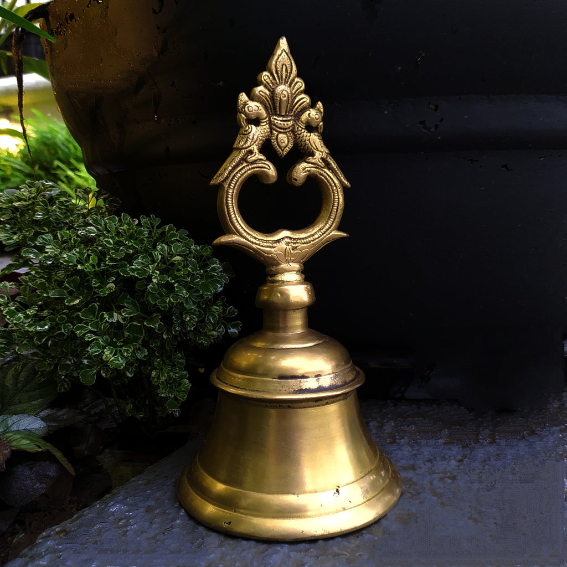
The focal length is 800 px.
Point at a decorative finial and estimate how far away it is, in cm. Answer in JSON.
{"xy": [284, 133], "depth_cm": 35.7}
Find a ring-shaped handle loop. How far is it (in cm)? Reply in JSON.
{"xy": [281, 238], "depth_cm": 35.5}
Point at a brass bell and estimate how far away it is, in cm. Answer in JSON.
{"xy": [286, 364], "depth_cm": 34.4}
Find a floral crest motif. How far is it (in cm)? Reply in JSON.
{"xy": [281, 96], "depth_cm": 35.1}
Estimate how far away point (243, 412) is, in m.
0.351
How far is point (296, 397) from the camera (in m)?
0.339
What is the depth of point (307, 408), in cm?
34.7
